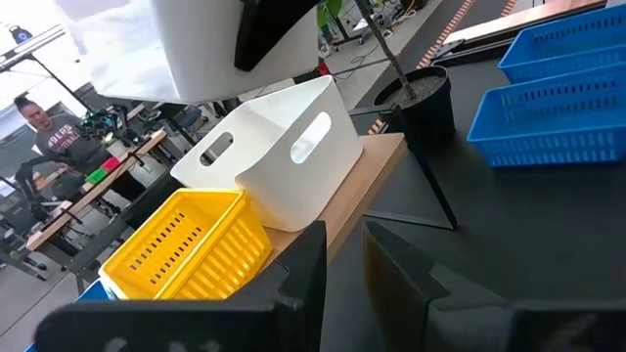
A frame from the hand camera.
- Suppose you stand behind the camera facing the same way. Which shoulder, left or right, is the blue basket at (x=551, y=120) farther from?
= left
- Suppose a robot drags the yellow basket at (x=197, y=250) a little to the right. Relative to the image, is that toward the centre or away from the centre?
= toward the centre
